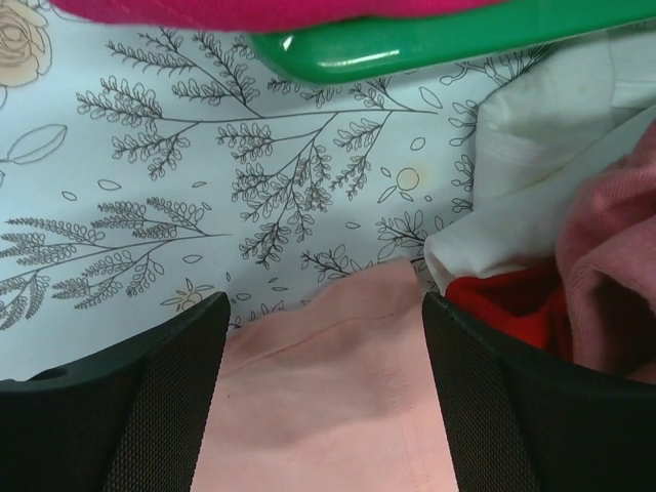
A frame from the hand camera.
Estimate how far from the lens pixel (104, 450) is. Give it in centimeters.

Roughly 6.8 cm

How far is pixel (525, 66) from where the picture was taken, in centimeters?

Roughly 15.2 cm

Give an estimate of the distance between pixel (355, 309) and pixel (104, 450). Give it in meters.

Roughly 0.109 m

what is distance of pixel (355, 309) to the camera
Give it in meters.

Roughly 0.165 m

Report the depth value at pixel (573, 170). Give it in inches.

Roughly 5.7 in

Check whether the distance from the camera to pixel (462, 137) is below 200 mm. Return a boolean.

True

